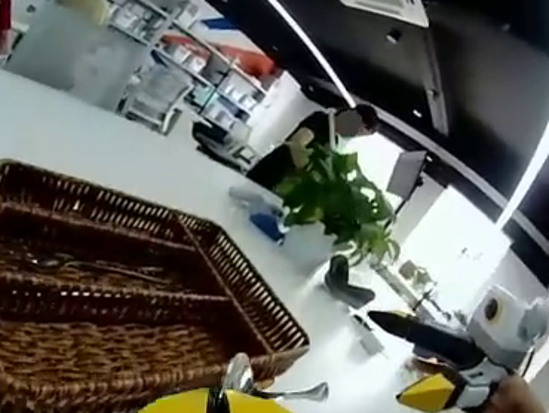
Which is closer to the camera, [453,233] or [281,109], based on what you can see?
[453,233]

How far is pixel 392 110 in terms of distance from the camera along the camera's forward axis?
14.979 feet

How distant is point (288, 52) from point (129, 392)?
535.6cm

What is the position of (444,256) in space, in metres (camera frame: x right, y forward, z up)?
(2.594, 4.196, -0.667)

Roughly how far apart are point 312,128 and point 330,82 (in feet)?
13.645

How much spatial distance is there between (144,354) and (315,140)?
4.569 ft

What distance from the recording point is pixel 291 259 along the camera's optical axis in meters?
0.817

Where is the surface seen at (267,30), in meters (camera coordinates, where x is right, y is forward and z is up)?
(0.003, 4.353, 2.748)

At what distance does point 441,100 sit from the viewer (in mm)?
3389

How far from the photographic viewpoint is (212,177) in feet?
3.340

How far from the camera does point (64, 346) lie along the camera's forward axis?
0.580 ft

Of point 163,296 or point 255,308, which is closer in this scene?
point 163,296

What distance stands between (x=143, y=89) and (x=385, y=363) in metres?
2.608

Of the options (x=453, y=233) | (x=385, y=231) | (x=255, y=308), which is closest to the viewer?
(x=255, y=308)

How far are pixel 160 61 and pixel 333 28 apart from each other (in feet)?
7.871

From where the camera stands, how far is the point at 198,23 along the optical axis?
4073 millimetres

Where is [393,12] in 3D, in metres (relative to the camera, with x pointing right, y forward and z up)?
(1.013, 2.028, 1.543)

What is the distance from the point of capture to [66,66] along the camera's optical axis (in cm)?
79.9

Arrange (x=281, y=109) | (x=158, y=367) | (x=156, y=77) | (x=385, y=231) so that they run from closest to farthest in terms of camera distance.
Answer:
(x=158, y=367) < (x=385, y=231) < (x=156, y=77) < (x=281, y=109)

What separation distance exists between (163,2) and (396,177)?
4.004 meters

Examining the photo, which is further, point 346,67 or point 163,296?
point 346,67

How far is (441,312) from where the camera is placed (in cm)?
271.2

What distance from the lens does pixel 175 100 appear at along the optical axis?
101.33 inches
